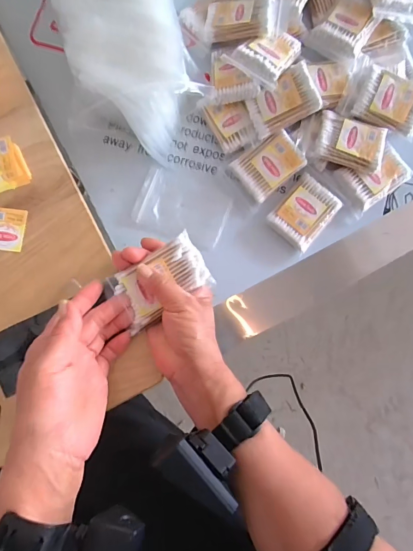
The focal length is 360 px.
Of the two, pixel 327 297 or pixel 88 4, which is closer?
pixel 88 4

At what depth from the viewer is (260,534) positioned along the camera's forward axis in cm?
27.4

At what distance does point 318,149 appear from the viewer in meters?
0.406

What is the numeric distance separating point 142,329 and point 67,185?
167 mm

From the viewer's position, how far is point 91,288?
336mm

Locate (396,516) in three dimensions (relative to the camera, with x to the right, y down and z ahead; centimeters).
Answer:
(42.5, 54.0, 81.8)

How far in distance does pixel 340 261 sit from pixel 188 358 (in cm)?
66.9

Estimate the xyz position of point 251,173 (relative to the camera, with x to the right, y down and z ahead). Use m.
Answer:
(0.052, -0.116, 0.416)

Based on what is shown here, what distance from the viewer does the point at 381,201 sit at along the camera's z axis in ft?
1.407

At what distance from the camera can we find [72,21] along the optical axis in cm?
37.6

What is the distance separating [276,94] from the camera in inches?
15.72

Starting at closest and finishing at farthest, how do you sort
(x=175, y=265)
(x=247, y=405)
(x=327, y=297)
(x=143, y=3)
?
(x=247, y=405) → (x=175, y=265) → (x=143, y=3) → (x=327, y=297)

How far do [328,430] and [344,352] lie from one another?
186mm

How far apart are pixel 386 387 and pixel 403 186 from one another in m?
0.617

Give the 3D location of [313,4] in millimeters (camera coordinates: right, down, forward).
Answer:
(131, -332, 448)

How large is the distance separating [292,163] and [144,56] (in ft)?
0.628

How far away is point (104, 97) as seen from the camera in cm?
36.8

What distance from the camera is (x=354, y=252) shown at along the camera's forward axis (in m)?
0.880

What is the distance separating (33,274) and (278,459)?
28.0cm

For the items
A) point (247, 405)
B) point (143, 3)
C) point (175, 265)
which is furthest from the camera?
point (143, 3)

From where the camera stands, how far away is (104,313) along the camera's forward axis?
1.084 ft

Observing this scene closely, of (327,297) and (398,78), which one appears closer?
(398,78)
